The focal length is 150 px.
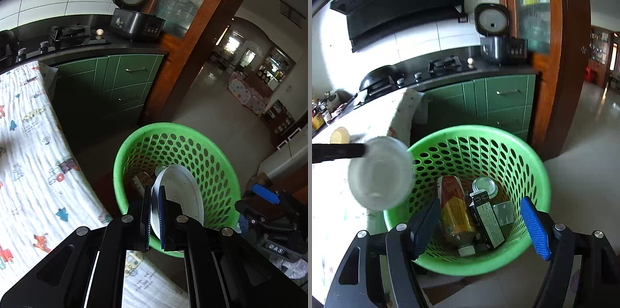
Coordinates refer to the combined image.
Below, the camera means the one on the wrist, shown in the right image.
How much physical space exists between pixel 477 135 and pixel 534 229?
0.805 ft

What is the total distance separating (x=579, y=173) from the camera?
998 millimetres

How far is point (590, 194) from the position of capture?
0.850 meters

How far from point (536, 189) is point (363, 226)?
272 mm

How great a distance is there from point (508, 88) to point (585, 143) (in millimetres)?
1228

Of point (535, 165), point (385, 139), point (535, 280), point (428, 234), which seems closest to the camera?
point (428, 234)

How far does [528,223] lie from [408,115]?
0.524 metres

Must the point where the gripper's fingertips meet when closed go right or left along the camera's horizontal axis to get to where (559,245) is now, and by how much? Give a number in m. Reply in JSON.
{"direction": "right", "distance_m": 0.034}

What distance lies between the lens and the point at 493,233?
0.263 m

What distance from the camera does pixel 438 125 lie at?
0.812 m

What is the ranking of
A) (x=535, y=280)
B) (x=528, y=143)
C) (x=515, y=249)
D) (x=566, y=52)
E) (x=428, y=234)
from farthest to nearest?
(x=528, y=143) > (x=535, y=280) > (x=566, y=52) > (x=515, y=249) > (x=428, y=234)

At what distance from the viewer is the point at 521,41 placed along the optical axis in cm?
63.0

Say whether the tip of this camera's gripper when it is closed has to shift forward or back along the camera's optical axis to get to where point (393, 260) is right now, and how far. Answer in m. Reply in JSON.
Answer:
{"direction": "back", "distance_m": 0.080}

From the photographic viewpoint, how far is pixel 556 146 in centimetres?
103.1

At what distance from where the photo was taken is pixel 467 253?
0.740 feet

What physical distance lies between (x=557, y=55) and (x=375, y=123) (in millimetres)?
872

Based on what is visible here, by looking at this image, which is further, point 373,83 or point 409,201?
point 373,83

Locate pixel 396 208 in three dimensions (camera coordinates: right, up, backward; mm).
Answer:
(-119, -87, -212)

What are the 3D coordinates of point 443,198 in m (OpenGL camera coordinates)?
(-0.048, -0.091, -0.289)

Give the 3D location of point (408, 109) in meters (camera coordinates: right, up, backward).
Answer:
(-0.220, 0.168, -0.507)

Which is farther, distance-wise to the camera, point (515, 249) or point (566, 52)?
point (566, 52)

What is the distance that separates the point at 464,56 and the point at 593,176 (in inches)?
60.80

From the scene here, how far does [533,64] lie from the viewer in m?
0.738

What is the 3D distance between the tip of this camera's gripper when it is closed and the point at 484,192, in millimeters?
180

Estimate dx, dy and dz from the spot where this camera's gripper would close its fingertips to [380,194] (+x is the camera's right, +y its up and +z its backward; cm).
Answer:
(-11.4, -0.2, -1.8)

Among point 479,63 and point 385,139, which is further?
point 479,63

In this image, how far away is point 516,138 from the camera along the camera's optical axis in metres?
0.260
